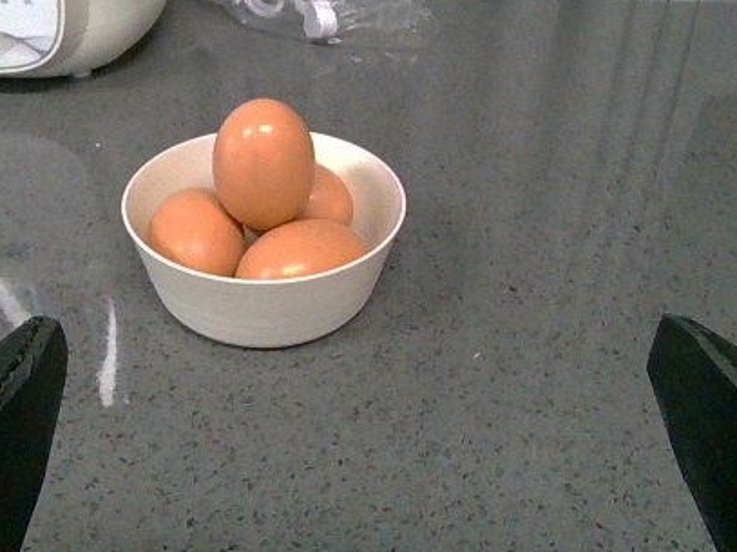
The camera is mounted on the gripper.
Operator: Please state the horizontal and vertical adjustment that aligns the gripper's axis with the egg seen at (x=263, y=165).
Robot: 17 mm to the left, 71 mm down.
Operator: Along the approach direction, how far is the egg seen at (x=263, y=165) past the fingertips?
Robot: Approx. 175 mm.
